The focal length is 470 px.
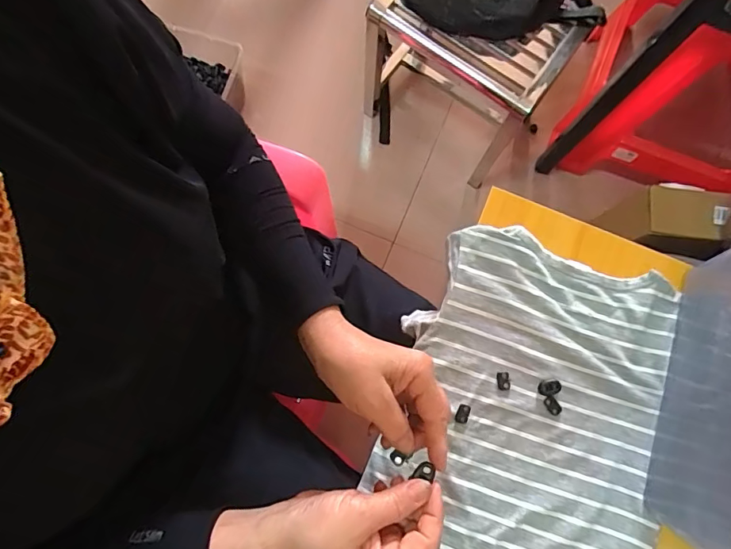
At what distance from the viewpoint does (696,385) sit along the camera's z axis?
1.515 feet

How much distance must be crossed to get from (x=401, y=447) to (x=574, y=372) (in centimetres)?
21.1

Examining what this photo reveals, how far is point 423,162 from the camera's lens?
1102 mm

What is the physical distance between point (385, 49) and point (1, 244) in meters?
1.006

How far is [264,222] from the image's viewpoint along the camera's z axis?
1.277ft

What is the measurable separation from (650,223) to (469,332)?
493 millimetres

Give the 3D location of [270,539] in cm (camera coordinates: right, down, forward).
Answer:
(-6.5, 18.3, 32.4)

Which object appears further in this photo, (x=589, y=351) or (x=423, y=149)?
(x=423, y=149)

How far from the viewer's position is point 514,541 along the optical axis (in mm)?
438

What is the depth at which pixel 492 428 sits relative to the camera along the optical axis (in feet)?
1.499

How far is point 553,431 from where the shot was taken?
458mm

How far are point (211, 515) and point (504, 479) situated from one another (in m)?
0.266

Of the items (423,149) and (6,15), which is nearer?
(6,15)

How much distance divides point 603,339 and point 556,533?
0.190 metres

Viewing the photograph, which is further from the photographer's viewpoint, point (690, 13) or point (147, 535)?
point (690, 13)

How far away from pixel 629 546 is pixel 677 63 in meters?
0.698

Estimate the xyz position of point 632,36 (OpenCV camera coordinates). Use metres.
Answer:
(0.660, -0.587, 1.162)

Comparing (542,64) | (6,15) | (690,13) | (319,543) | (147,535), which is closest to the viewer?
(6,15)

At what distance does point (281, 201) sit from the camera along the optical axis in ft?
1.346

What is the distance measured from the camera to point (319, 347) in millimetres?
357

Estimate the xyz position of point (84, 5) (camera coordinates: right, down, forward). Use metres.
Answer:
(-0.128, -0.122, 0.214)

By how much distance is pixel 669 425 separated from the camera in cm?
45.9

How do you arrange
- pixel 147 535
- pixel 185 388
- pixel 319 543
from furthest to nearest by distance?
pixel 185 388
pixel 147 535
pixel 319 543
